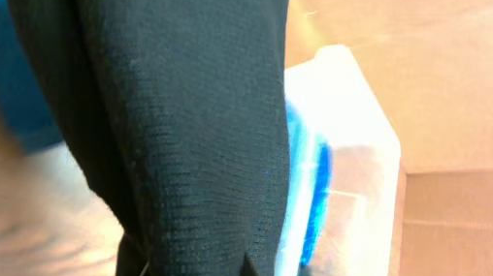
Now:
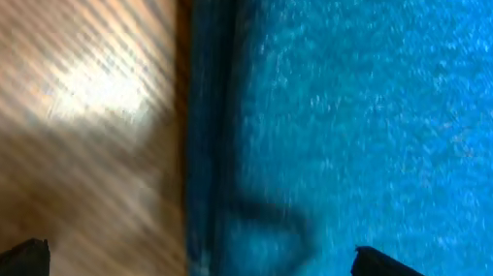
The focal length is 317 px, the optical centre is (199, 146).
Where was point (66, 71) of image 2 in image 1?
out of view
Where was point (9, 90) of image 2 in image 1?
out of view
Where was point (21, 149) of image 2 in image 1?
out of view
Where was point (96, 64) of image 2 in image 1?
out of view
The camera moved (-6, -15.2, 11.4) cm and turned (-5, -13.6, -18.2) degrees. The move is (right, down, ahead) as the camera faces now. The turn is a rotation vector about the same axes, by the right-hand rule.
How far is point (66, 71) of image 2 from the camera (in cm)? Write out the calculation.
In image 1: out of view, so can't triangulate
Depth by eye ≈ 9.2 cm
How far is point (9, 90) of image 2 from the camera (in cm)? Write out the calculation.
In image 1: out of view, so can't triangulate
Depth by eye ≈ 8.7 cm
